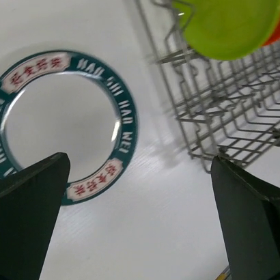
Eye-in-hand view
Q1. How far off is the lime green plate seen at (231, 5) from whoever took this picture (cm)? Round it.
A1. 34 centimeters

Q2. How far off is the blue-rimmed plate seen at (125, 111) from whoever took this picture (cm)? Round it.
A2. 35 centimeters

Q3. How far off is the rack seen at (251, 101) from whoever took this picture (cm)? Round it.
A3. 50 centimeters

Q4. Is the rack seen at (251, 101) sitting left or right of the fingertips?
A4. right

Q5. Is the blue-rimmed plate seen at (125, 111) rightward of where the gripper currently is? True or false?
A5. false

